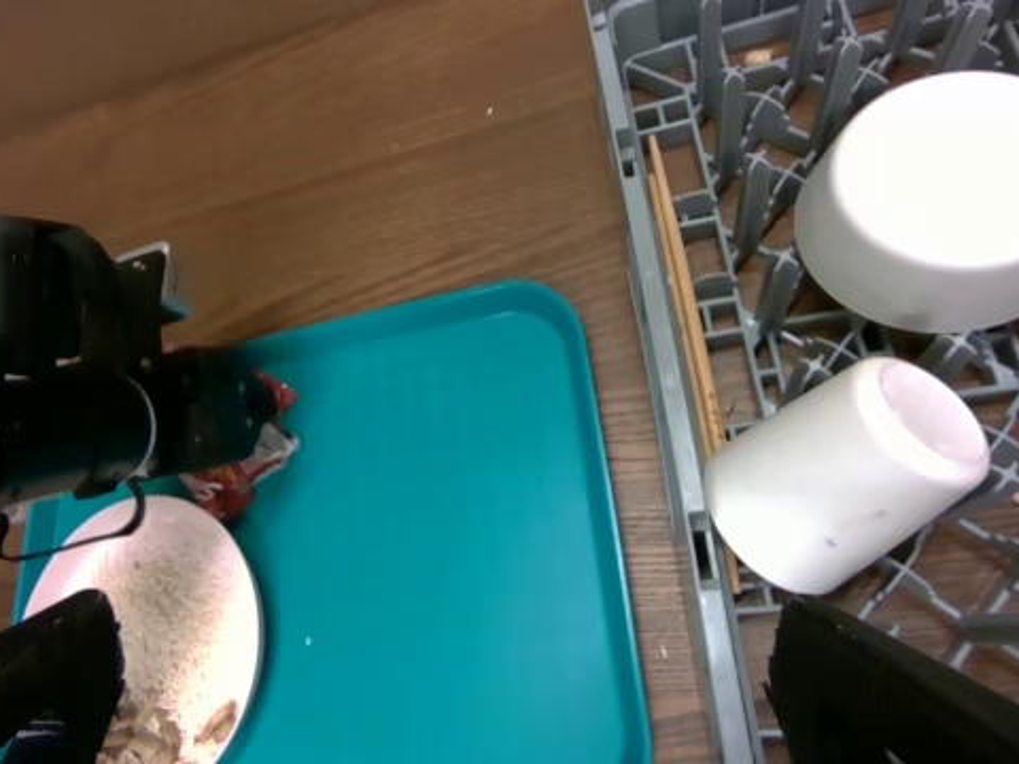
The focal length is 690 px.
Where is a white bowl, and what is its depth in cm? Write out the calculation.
Position in the image: (950, 202)
Endpoints: (900, 327), (1001, 72)
Size in pixels = sqrt((1001 - 900)**2 + (327 - 72)**2) = 274 px
Physical size ~ 11.2 cm
Depth = focal length * physical size / size in pixels = 690 * 11.2 / 274 = 28.2 cm
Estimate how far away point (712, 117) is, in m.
0.426
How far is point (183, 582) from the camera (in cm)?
44.0
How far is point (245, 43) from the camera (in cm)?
60.8
